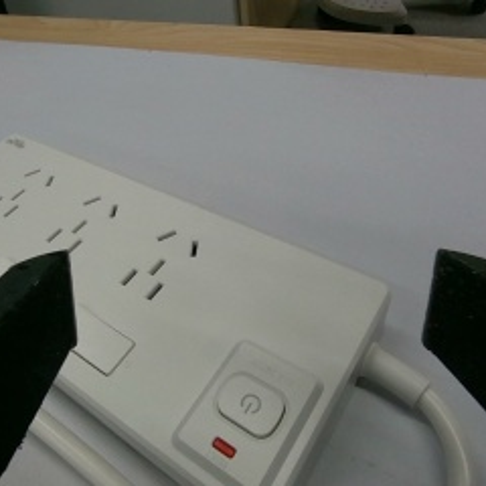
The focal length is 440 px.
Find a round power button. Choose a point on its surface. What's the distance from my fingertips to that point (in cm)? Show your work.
Where the fingertips would meet: at (244, 268), depth ≈ 11.2 cm
Round power button: at (246, 401), depth ≈ 12.5 cm
Forward = object depth - fingertip depth = 12.5 - 11.2 = 1.3 cm
Right of the fingertips ≈ 0.1 cm
Down from the fingertips ≈ 3.9 cm
Straight-line distance = √(forward² + right² + down²) = √(1.3² + 0.1² + 3.9²) = 4.1 cm
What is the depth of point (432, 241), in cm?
18.6
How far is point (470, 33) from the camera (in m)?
1.478
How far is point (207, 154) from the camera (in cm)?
24.6
